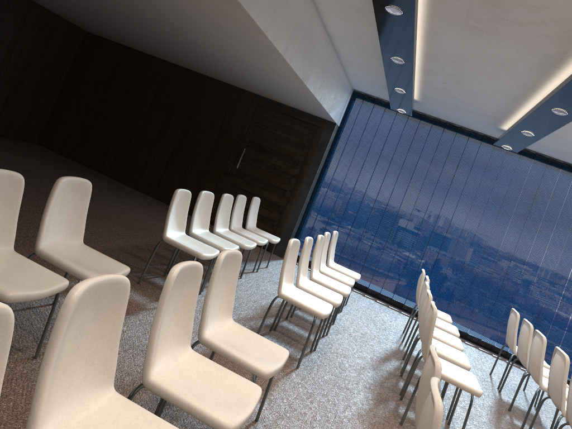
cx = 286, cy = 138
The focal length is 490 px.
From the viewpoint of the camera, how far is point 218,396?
2.10 meters

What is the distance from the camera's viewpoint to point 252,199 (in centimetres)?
683

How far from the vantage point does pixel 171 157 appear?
9.01 metres

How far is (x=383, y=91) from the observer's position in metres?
7.86

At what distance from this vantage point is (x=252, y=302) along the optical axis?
17.0ft

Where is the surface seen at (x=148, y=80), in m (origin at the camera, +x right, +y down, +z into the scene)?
(-2.63, -1.11, 9.36)

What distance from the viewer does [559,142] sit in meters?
6.64

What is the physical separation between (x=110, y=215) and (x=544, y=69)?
5318 mm

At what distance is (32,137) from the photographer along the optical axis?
955cm

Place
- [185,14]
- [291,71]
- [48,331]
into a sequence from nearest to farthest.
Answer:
[48,331]
[185,14]
[291,71]

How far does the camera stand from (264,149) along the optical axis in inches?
341

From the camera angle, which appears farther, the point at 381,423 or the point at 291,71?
the point at 291,71

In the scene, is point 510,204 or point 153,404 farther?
point 510,204

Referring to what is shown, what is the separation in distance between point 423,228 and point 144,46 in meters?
5.65

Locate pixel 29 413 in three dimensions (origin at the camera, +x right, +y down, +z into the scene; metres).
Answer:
(-0.75, 0.80, 1.42)

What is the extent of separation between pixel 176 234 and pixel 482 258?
520 cm

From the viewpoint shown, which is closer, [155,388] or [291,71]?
[155,388]

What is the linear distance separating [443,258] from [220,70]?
4640 millimetres

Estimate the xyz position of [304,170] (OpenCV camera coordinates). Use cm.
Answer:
(32, 54, 837)

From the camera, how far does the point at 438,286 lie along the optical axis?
25.7 feet

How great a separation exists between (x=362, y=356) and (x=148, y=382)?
340cm

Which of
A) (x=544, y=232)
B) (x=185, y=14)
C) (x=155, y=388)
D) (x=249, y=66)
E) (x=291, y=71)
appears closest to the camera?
(x=155, y=388)

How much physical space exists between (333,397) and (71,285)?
2167mm
